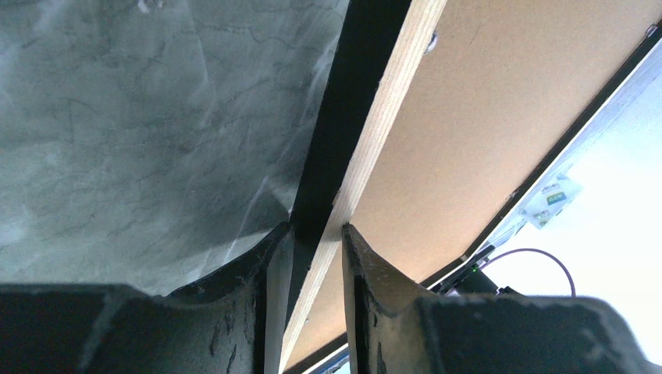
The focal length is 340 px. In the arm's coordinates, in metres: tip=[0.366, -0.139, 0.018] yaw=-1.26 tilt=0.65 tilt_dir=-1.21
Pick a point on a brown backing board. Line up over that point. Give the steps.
Brown backing board: pixel (527, 56)
Going straight down, the gripper lands at: (316, 228)
Error right in the image ≈ 0.132 m
Error up in the image ≈ 0.041 m
Image right, in the arm's axes = (cos(yaw), sin(yaw)) = (cos(-1.26), sin(-1.26)) = (0.306, -0.952)
Image up, in the arm's axes = (-sin(yaw), cos(yaw)) = (0.952, 0.306)
Move = error right * image right + error up * image up = 0.132 * (0.306, -0.952) + 0.041 * (0.952, 0.306) = (0.079, -0.113) m
New position = tip + move = (0.366, -0.139) + (0.079, -0.113) = (0.445, -0.252) m
Distance to move = sqrt(0.079^2 + (-0.113)^2) = 0.138 m
Lined up before moving (within 0.02 m)? 0.138 >= 0.02, so no
